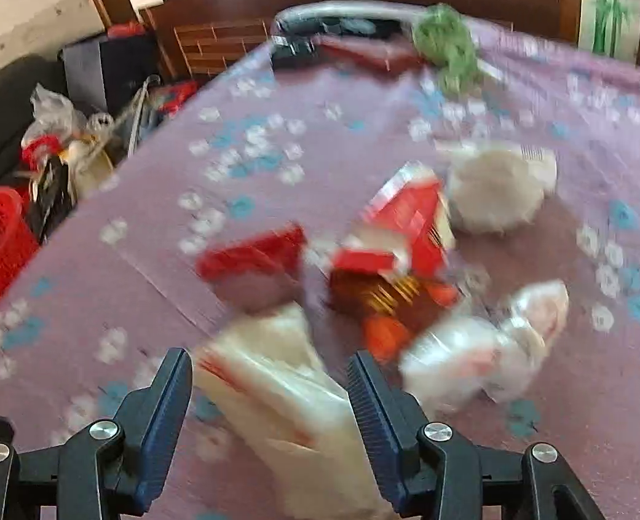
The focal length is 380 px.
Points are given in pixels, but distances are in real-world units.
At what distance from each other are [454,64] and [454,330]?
13.46 inches

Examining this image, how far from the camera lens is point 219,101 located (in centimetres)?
41.9

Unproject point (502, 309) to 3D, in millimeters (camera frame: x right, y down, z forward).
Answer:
(108, 28, 202)

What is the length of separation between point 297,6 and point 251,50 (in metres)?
0.221

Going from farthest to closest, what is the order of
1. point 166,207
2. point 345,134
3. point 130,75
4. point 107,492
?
point 130,75, point 345,134, point 166,207, point 107,492

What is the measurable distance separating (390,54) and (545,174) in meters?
0.266

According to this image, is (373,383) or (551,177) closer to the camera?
(373,383)

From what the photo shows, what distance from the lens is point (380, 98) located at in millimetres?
373

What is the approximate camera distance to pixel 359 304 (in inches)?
7.12

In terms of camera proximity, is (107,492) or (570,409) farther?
(570,409)

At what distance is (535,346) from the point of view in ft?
0.494

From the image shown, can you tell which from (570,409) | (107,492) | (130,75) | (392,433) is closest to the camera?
(107,492)

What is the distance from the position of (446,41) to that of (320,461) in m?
0.445

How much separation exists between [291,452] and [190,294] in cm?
14.1

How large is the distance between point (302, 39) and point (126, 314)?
1.522 feet

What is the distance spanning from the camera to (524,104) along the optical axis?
34.2 centimetres

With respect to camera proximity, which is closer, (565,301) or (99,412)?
(565,301)

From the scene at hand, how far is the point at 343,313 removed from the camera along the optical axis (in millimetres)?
211

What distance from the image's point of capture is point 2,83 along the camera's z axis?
0.814 metres

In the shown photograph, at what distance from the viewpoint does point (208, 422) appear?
0.595 feet

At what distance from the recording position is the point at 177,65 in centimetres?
110.1

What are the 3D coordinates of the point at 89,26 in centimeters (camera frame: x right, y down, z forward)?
(-95.2, -102.6, 116.7)

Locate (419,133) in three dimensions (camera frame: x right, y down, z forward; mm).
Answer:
(93, -114, 323)
